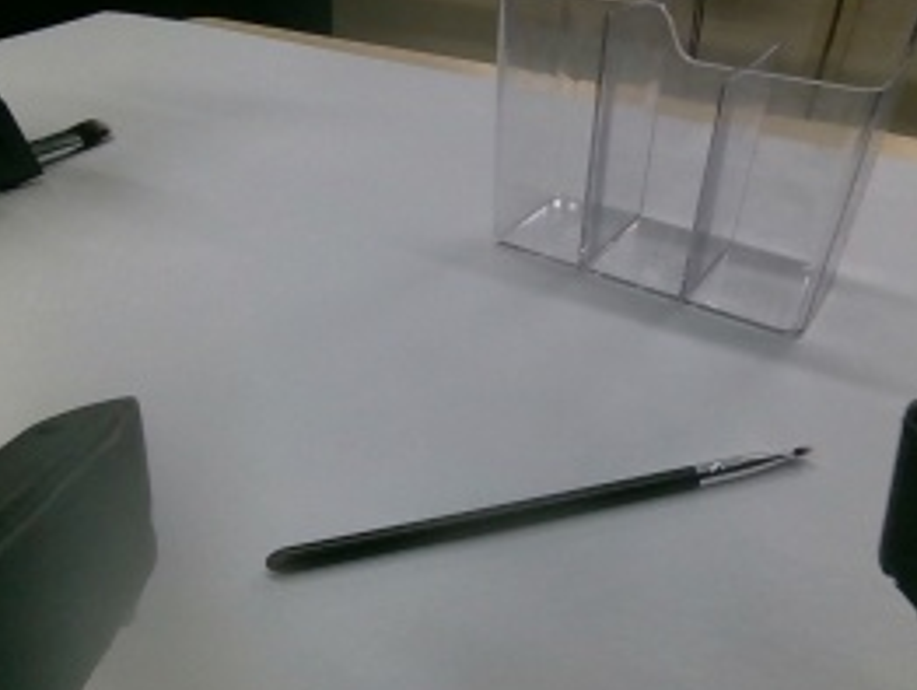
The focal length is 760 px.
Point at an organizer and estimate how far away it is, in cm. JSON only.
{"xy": [701, 85], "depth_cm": 23.4}
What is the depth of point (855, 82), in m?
0.262
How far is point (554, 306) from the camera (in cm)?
28.0
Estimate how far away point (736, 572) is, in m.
0.186
